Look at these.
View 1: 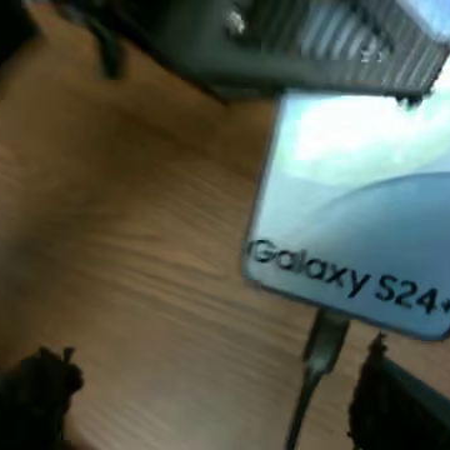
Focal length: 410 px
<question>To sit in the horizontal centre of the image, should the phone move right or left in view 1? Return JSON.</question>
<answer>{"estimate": "left"}</answer>
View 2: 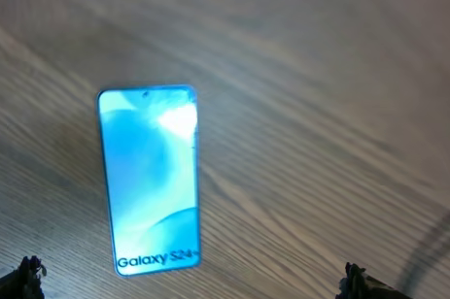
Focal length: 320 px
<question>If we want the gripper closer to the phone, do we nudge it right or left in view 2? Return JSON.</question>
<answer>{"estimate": "left"}</answer>
